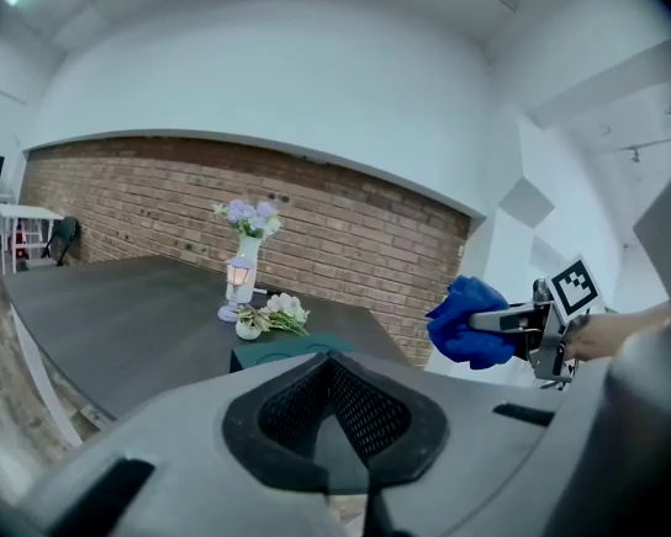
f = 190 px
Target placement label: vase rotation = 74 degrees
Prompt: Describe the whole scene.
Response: A wide-angle view shows a dark table in front of a brick wall, with a vase of flowers, a small lantern and more flowers lying on it. On the right, a hand holds a gripper device with a black-and-white marker, and the device is gripping a crumpled blue cloth. A white table and a dark chair stand at the far left.

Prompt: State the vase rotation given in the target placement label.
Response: The vase rotation is 74 degrees.

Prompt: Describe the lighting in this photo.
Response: The room is brightly and fairly evenly lit, with a cool tint.

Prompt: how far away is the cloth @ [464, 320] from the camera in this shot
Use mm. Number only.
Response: 250

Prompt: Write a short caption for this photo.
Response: Flowers and grippers by a brick wall

